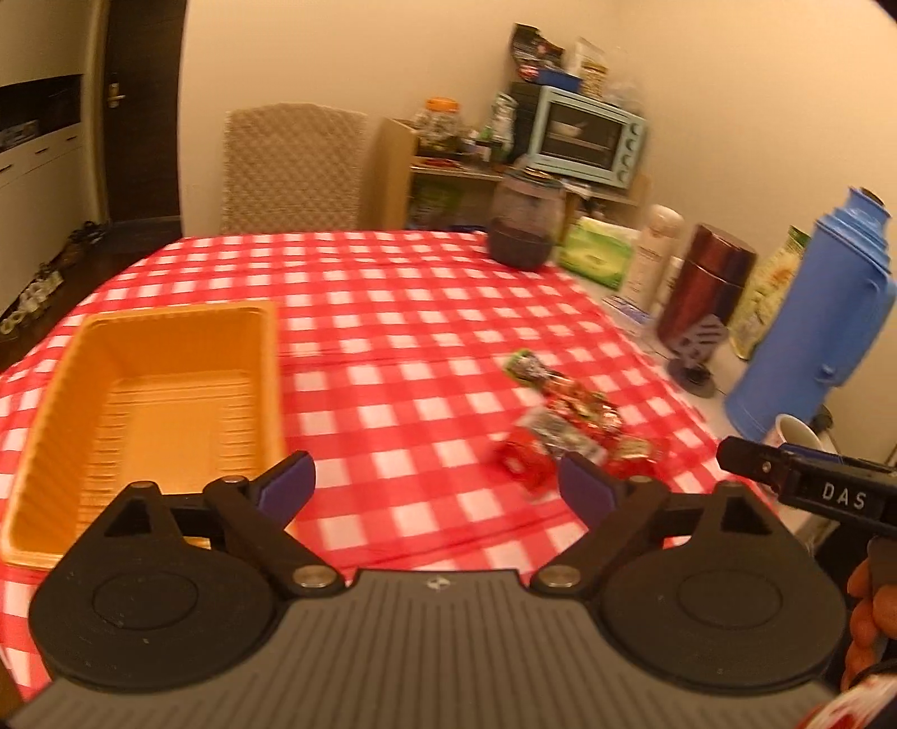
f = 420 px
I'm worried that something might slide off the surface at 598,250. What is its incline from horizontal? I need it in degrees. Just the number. 64
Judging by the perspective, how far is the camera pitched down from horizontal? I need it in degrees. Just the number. 37
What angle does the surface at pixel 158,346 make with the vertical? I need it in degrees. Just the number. 14
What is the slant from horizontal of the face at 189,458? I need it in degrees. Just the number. 1
